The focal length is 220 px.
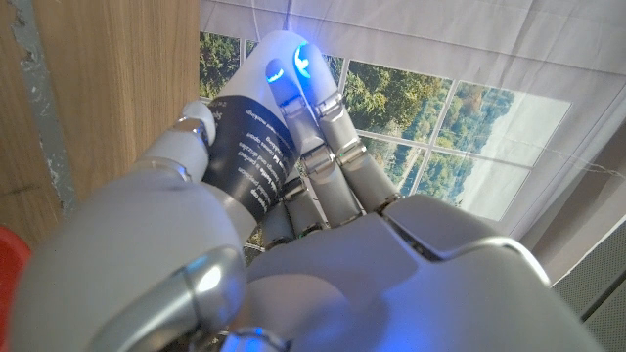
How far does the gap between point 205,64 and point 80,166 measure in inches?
10.82

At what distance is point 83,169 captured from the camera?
26.0cm

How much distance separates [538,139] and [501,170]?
2.88 inches

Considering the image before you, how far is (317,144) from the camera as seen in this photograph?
10.9 cm

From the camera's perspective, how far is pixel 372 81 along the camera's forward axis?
0.407m

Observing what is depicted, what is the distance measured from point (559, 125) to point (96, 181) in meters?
0.735

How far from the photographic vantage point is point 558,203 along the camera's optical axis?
1.468 feet

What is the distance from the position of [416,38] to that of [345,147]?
1.234ft

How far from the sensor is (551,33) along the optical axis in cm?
34.6

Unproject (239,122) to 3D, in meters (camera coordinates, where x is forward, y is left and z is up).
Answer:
(0.110, 0.035, 0.027)

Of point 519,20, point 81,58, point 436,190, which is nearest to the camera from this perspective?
point 81,58

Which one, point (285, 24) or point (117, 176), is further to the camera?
point (285, 24)

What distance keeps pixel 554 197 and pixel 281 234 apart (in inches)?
23.82

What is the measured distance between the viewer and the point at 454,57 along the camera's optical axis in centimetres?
37.5

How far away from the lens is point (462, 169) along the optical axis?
17.59 inches

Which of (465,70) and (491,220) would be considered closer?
(465,70)

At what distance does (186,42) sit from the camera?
1.265 feet

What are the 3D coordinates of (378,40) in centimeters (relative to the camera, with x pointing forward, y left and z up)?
(38.1, -12.2, 22.5)

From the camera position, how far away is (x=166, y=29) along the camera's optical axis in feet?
1.104

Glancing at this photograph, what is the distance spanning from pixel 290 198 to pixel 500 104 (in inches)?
18.19

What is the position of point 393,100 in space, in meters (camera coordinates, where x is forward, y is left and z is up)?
(0.414, -0.162, 0.140)

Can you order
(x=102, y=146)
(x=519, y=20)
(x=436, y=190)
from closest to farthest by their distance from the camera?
(x=102, y=146) < (x=519, y=20) < (x=436, y=190)

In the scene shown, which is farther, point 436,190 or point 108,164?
point 436,190
